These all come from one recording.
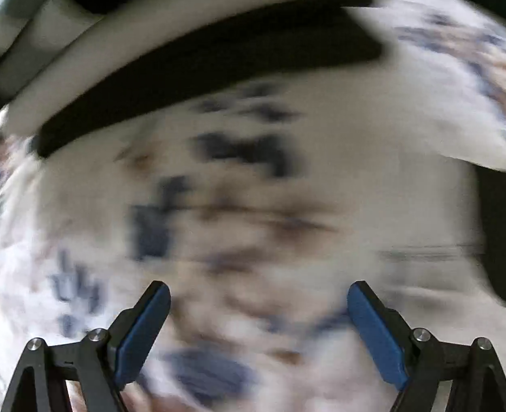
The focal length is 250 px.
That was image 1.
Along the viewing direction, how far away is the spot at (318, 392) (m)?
0.102
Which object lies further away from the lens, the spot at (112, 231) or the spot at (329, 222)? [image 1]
spot at (112, 231)
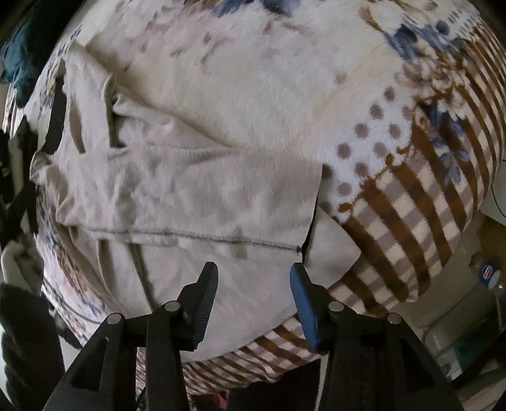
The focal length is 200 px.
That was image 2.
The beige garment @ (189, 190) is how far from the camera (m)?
0.145
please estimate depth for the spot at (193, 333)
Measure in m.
0.063
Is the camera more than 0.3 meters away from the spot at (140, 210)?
no
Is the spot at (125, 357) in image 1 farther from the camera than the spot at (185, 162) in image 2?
no
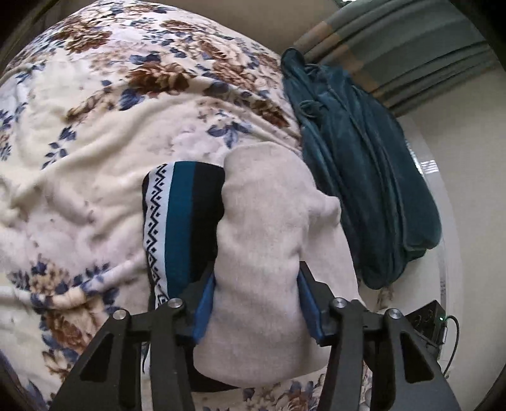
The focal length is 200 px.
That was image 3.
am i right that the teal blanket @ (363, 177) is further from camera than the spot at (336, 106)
no
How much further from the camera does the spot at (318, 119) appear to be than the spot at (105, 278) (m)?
0.366
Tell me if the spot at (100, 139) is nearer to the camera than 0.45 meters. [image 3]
yes
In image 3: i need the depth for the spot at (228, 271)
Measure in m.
0.088
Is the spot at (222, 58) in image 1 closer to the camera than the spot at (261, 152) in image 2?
no
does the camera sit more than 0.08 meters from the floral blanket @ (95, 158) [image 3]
yes
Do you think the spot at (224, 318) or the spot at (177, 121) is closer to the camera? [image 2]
spot at (177, 121)
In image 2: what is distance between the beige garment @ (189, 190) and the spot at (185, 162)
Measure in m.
0.021
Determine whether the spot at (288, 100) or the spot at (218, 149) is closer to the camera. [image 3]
spot at (218, 149)
